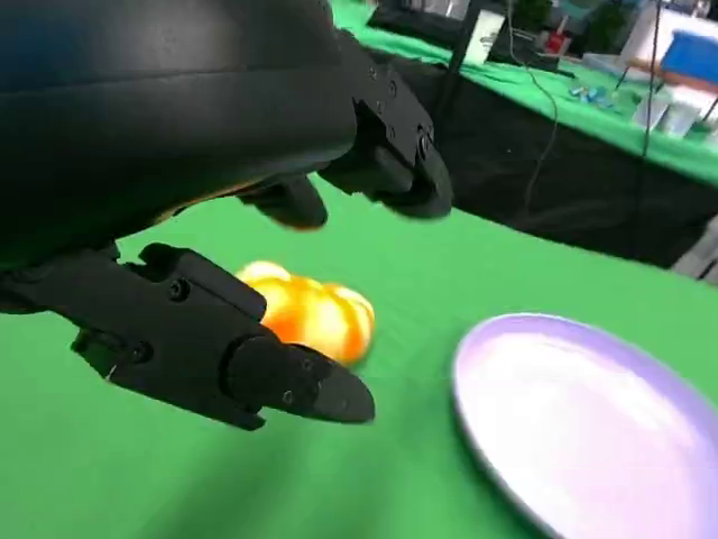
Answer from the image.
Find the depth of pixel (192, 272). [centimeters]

9

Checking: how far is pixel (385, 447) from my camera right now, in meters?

0.25

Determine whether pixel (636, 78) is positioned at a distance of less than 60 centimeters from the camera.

No

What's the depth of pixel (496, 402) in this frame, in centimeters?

29

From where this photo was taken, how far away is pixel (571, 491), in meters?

0.25

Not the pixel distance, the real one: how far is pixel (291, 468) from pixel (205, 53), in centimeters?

22

